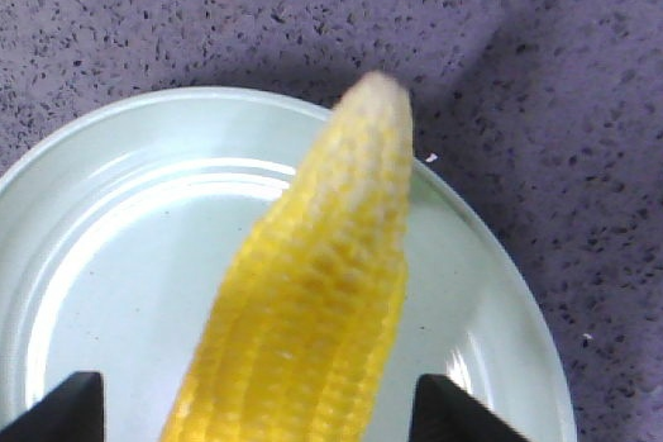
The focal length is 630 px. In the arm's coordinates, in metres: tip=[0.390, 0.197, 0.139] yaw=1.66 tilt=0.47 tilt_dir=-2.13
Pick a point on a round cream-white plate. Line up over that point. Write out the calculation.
Round cream-white plate: pixel (89, 262)
Where the gripper would land: (293, 391)
Error right in the image ~ -0.083 m
Error up in the image ~ 0.020 m
Image right, in the arm's axes = (cos(yaw), sin(yaw)) = (cos(1.66), sin(1.66)) = (-0.089, 0.996)
Image up, in the arm's axes = (-sin(yaw), cos(yaw)) = (-0.996, -0.089)
Move = error right * image right + error up * image up = -0.083 * (-0.089, 0.996) + 0.020 * (-0.996, -0.089) = (-0.013, -0.084) m
Goal = tip + move = (0.390, 0.197) + (-0.013, -0.084) = (0.377, 0.113) m
Length of the move = sqrt((-0.013)**2 + (-0.084)**2) = 0.085 m
Lined up already (within 0.02 m)? 0.085 >= 0.02, so no
